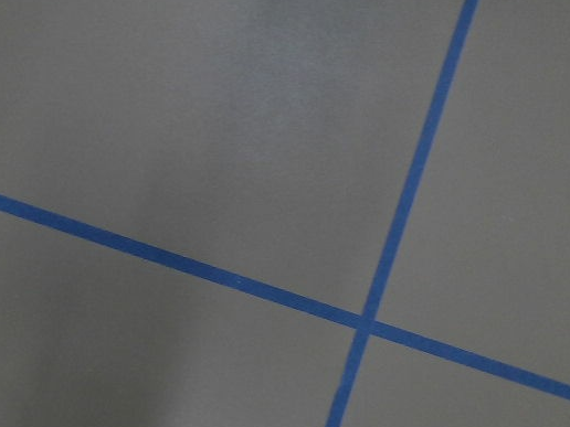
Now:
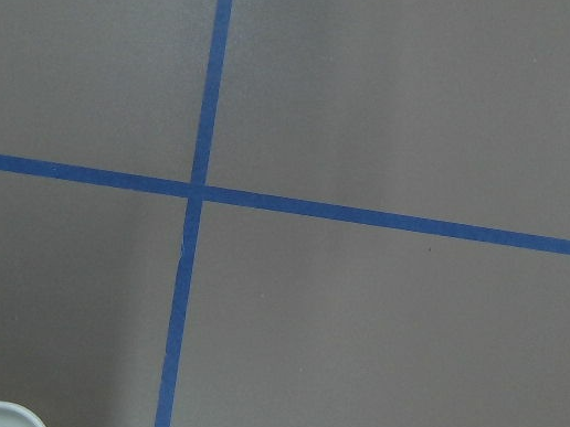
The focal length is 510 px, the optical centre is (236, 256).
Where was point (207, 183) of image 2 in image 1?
[376, 318]
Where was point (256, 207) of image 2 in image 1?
[418, 350]
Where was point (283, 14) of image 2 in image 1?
[471, 170]
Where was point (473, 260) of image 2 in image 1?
out of view
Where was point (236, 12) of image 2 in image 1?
[429, 161]
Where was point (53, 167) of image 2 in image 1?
[236, 278]
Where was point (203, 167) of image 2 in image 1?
[375, 302]
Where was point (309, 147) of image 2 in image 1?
[477, 300]
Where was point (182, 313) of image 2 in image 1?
out of view
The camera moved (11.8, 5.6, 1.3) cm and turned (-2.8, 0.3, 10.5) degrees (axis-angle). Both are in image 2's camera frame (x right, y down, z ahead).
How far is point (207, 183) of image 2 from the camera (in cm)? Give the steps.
Match in image 1: (376, 318)
Lens distortion: small
With the camera's turn undone = (376, 318) rotated by (2.8, -0.3, -10.5) degrees = (379, 267)
Shift in x = 379 - 207 = 172 px
Pixels from centre = 379 - 236 = 143 px
Depth = (focal length * move right - pixels from centre * move ahead) / shift = (510 * 11.8 - 143 * 1.3) / 172 = (6018 - 185.9) / 172 = 5832.1 / 172 = 33.9 cm
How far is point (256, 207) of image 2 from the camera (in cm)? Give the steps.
Match in image 1: (418, 350)
Lens distortion: small
With the camera's turn undone = (418, 350) rotated by (2.8, -0.3, -10.5) degrees = (426, 290)
Shift in x = 426 - 256 = 170 px
Pixels from centre = 426 - 236 = 190 px
Depth = (focal length * move right - pixels from centre * move ahead) / shift = (510 * 11.8 - 190 * 1.3) / 170 = (6018 - 247) / 170 = 5771 / 170 = 33.9 cm
